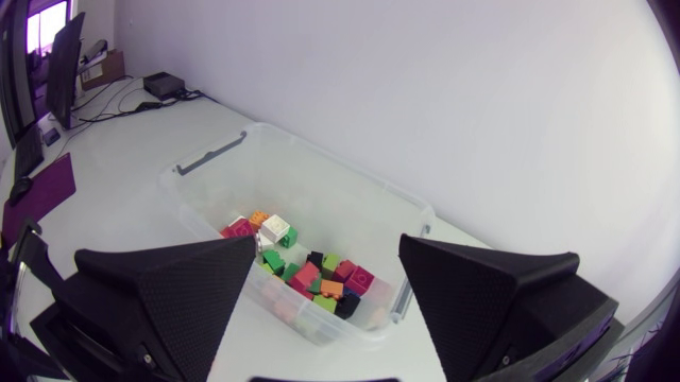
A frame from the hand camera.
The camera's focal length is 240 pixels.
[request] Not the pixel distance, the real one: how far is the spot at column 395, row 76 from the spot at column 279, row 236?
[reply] Approx. 376 millimetres
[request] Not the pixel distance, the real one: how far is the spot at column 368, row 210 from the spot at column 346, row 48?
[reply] Approx. 365 millimetres
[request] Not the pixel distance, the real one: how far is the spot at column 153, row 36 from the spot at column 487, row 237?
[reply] Approx. 1643 millimetres
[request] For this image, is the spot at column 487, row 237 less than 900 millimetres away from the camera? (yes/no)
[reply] Yes
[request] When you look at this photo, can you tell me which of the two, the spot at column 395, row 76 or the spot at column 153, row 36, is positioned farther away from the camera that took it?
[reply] The spot at column 153, row 36
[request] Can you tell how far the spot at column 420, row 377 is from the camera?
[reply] Approx. 244 millimetres
